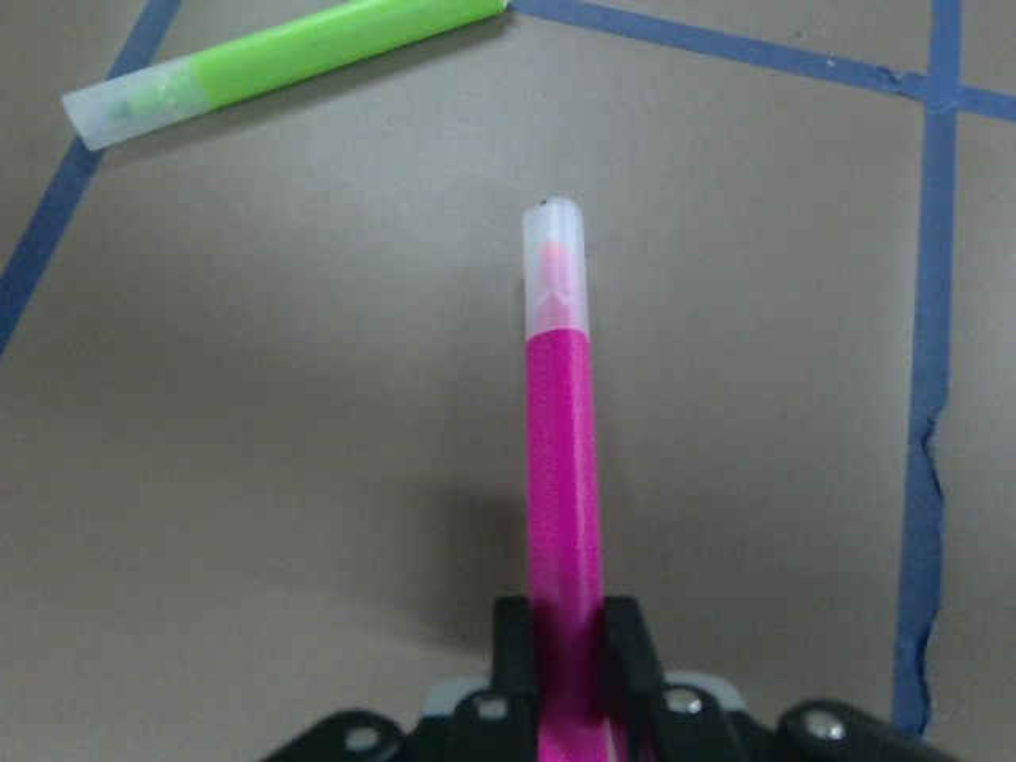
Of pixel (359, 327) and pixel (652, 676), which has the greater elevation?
It's pixel (652, 676).

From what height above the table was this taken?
The camera is at 0.181 meters.

